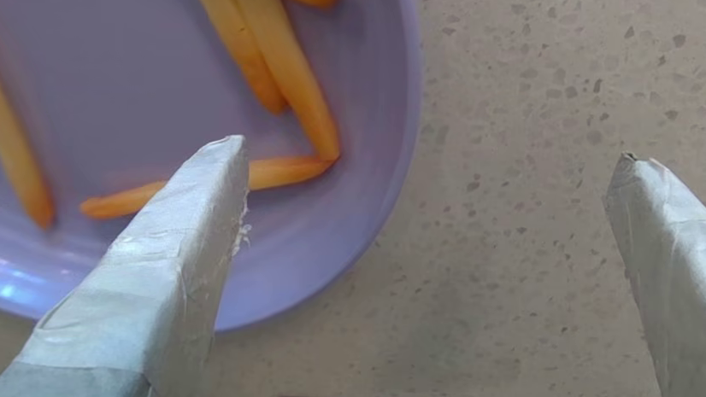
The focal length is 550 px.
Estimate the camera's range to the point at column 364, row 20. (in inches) 5.7
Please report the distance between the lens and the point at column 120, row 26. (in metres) 0.156
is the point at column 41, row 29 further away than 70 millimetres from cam yes
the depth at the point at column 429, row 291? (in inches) 8.1
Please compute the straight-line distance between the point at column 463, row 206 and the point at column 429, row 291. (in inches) 1.7
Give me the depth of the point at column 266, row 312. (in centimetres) 18.4
